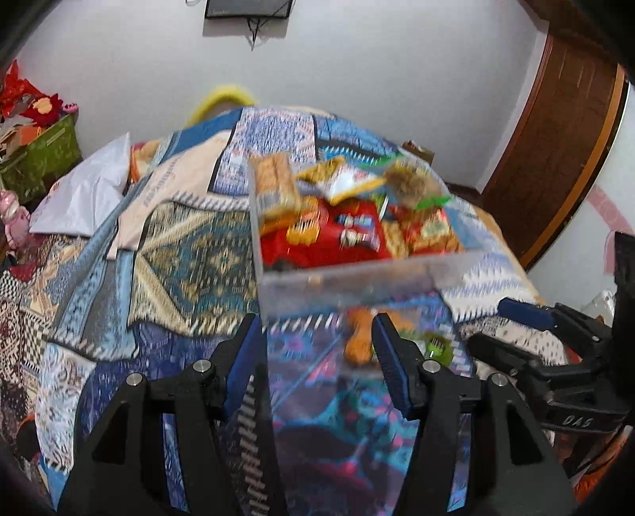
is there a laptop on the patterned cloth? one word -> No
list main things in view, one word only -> Snacks
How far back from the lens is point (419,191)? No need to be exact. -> Approximately 24 cm.
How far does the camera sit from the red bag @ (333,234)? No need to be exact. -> Approximately 21 cm.
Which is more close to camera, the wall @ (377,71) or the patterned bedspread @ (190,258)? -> The patterned bedspread.
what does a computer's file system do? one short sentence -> It organizes how files are stored and found on a drive.
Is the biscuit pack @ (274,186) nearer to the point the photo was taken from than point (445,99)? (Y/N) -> Y.
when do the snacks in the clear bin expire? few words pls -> Can't tell from the photo.
